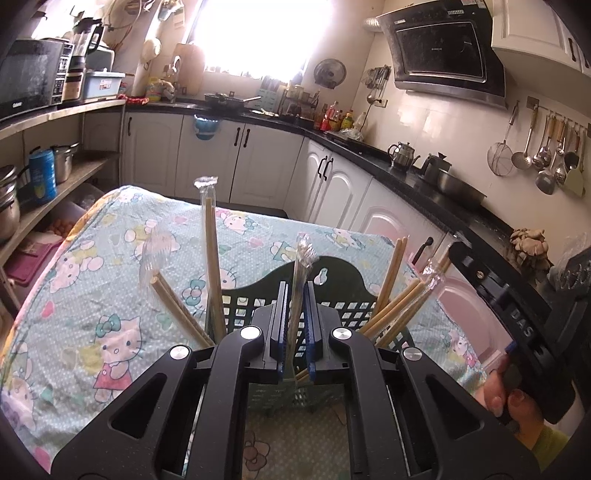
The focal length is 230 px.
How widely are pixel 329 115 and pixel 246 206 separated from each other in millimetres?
966

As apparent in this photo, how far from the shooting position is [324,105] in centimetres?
182.1

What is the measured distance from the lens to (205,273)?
0.335 meters

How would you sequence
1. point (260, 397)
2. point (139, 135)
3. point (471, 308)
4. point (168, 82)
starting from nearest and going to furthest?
point (260, 397) < point (471, 308) < point (139, 135) < point (168, 82)

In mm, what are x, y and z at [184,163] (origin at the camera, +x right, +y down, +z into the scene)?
(-732, -483, 1338)

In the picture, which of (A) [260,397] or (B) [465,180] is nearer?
(A) [260,397]

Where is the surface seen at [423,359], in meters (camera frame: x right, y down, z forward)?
(0.044, 0.042, 0.061)

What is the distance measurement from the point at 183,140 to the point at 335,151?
95.4 centimetres

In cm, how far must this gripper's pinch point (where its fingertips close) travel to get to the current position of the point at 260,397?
10.2

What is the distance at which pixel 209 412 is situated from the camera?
0.142 ft

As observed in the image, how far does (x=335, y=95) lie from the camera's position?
180.1cm

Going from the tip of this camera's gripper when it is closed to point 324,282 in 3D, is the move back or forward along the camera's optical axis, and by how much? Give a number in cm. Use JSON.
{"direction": "forward", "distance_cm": 5.7}

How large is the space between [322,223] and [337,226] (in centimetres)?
15.5

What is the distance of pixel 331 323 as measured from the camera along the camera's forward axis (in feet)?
0.295

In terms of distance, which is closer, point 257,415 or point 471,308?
point 257,415

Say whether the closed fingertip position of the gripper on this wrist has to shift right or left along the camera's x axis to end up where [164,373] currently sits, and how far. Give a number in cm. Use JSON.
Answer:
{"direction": "left", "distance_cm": 4.1}

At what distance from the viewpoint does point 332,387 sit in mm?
163

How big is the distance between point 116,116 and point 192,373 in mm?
1651

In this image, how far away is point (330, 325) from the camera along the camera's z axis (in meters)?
0.088

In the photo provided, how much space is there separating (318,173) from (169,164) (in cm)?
98.0

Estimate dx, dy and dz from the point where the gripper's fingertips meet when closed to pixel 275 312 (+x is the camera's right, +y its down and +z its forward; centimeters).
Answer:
(-0.8, -0.1, -3.6)

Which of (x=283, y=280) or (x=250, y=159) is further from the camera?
(x=250, y=159)

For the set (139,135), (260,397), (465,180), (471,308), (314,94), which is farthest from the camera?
(314,94)

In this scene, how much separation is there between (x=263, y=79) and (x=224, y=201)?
1.121 m

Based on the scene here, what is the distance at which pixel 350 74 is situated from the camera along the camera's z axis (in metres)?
1.712

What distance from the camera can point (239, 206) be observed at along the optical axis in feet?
5.332

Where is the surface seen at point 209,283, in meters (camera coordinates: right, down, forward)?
(-0.063, 0.036, 0.159)
